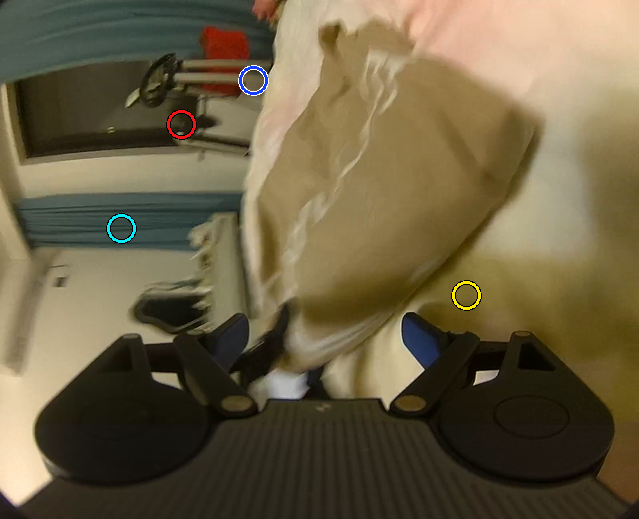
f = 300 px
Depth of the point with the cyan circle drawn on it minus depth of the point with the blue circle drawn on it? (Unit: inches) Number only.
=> 30.9
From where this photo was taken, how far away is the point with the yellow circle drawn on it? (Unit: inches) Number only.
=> 5.2
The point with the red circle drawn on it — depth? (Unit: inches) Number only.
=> 61.7
